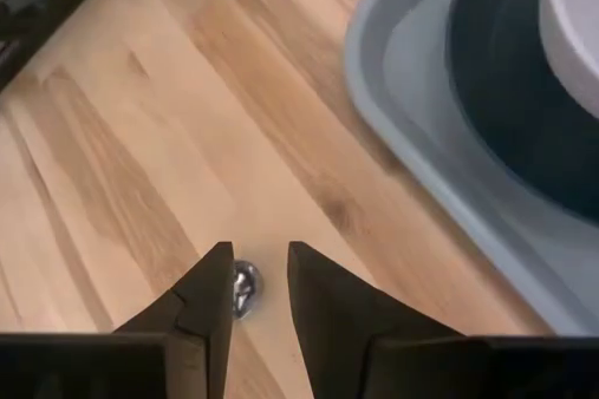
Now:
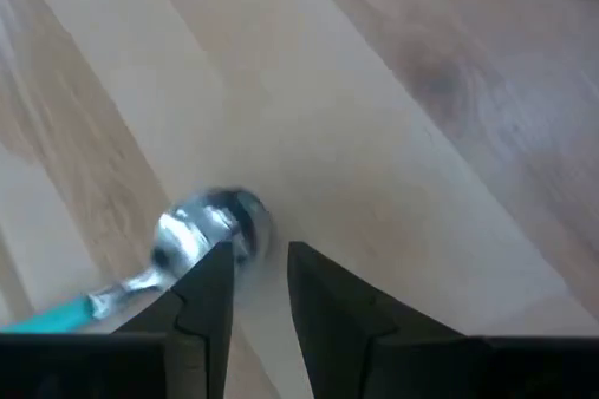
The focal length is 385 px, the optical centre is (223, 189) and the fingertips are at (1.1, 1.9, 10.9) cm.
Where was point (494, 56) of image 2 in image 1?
[359, 199]
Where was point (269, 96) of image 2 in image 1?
[256, 210]
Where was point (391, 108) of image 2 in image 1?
[317, 221]
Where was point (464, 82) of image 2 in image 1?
[347, 211]
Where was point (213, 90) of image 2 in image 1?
[227, 205]
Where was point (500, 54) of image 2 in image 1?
[361, 199]
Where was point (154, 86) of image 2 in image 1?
[195, 203]
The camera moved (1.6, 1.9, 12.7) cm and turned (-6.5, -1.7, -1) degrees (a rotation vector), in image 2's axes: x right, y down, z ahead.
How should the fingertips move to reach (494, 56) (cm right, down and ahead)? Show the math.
In image 1: (359, 199)
Lens distortion: small
With the camera's turn undone = (359, 199) rotated by (6.5, 1.7, 1) degrees = (373, 158)
Parallax in x = 373 − 494 = -121 px
Pixels from centre = 373 − 223 = 150 px
Depth = (focal length × move right − pixels from centre × move ahead) / parallax = (385 × 1.6 − 150 × 12.7) / (-121) = (616 − 1905) / (-121) = -1289 / (-121) = 10.7 cm
Right of the camera = (x − centre x) × depth / focal length = (494 − 223) × 10.7 / 385 = 7.5 cm
Down from the camera = (y − centre y) × depth / focal length = (56 − 189) × 10.7 / 385 = -3.7 cm
From the fingertips = (right, down, depth) − fingertips = (7.5, -3.7, 10.7) − (1.1, 1.9, 10.9) = (6.4, -5.6, -0.2) cm
If I closed now, would that point be between the fingertips? no
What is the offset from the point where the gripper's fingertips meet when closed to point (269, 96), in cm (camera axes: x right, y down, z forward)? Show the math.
In image 1: (256, 210)
Lens distortion: small
With the camera's turn undone = (256, 210) rotated by (6.5, 1.7, 1) degrees = (268, 167)
Parallax in y = 167 − 96 = 71 px
Pixels from centre = 167 − 189 = -22 px
Depth = (focal length × move down − pixels from centre × move ahead) / parallax = (385 × 1.9 − (-22) × 12.7) / 71 = (731.5 − (-279.4)) / 71 = 1010.9 / 71 = 14.2 cm
Right of the camera = (x − centre x) × depth / focal length = (269 − 223) × 14.2 / 385 = 1.7 cm
Down from the camera = (y − centre y) × depth / focal length = (96 − 189) × 14.2 / 385 = -3.4 cm
From the fingertips = (right, down, depth) − fingertips = (1.7, -3.4, 14.2) − (1.1, 1.9, 10.9) = (0.6, -5.3, 3.3) cm
If I closed now, would that point be between the fingertips? no
